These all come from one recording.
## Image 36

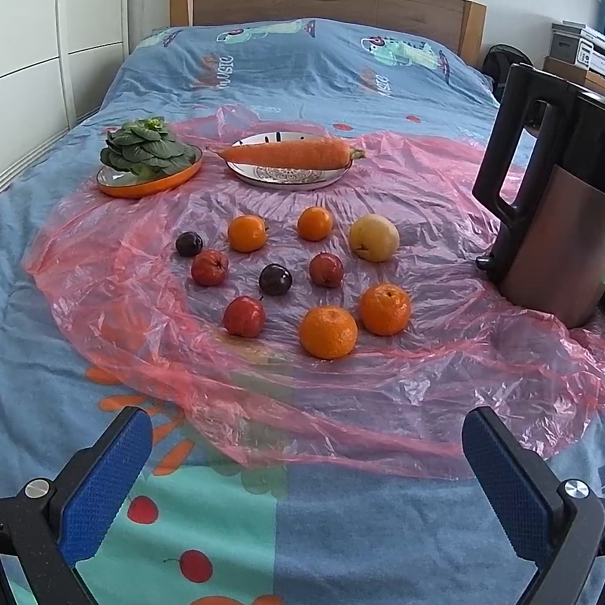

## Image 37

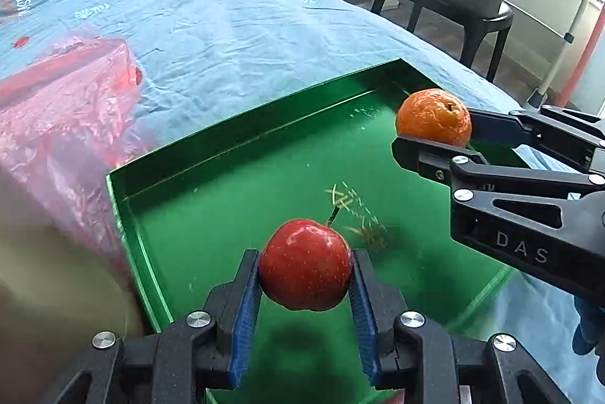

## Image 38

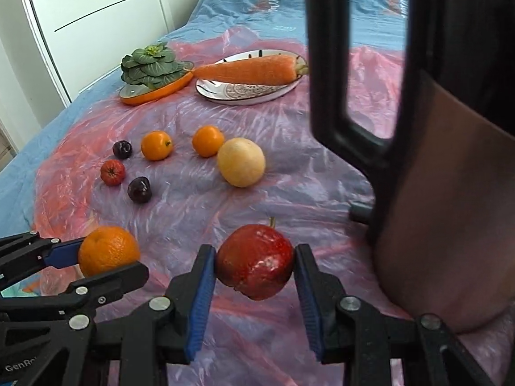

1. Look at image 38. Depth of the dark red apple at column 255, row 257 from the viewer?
Approx. 10.4 centimeters.
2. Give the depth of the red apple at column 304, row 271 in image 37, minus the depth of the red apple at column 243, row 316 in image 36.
-19.3 centimeters.
